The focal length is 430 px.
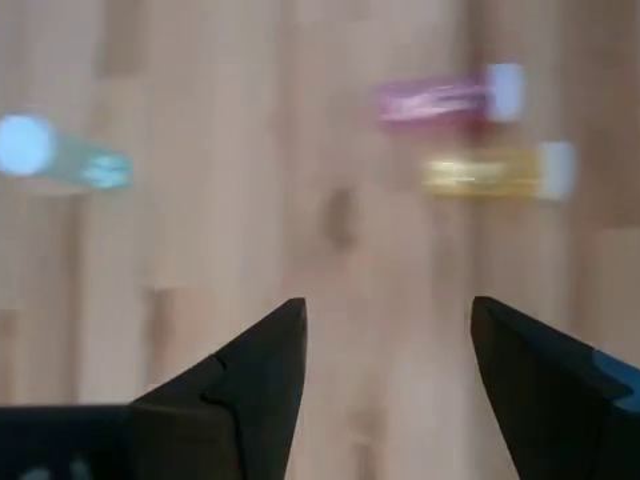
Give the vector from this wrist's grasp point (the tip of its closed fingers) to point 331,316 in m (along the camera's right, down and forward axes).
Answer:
(-0.013, 0.021, 0.117)

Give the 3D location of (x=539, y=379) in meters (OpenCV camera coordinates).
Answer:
(0.038, 0.024, 0.072)

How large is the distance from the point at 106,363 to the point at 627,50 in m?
0.321

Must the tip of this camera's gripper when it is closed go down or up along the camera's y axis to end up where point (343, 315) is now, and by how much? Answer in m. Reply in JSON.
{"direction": "down", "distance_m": 0.020}

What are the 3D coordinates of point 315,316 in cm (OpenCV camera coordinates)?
(-0.2, 4.0, 22.7)

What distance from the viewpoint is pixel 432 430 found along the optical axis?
0.209 m

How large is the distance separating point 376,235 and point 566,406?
0.159m

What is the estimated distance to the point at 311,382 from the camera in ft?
0.740

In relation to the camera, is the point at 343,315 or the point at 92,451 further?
the point at 343,315

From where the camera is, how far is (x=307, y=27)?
0.237 m

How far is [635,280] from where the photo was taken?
189 mm

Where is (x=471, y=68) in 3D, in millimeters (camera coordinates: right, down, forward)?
(77, -87, 214)

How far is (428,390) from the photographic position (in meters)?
0.210

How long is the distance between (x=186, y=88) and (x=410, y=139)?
13.2 cm

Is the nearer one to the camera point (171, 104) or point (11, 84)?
point (171, 104)

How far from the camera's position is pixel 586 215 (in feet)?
0.642

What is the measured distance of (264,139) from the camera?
240 mm

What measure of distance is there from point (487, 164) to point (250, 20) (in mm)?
154

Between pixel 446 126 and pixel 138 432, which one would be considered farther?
pixel 446 126

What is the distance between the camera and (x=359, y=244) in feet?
0.732

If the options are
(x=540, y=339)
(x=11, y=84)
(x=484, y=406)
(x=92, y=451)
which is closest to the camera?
(x=92, y=451)

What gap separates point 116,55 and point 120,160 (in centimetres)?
6.5

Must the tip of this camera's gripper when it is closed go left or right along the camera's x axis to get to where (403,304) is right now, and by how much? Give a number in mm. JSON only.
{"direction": "right", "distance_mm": 23}

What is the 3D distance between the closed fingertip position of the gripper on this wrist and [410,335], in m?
0.113

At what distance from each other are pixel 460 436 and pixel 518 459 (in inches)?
5.46

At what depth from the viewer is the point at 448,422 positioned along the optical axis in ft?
0.680

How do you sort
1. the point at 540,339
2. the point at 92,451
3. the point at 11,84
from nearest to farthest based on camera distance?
the point at 92,451 → the point at 540,339 → the point at 11,84
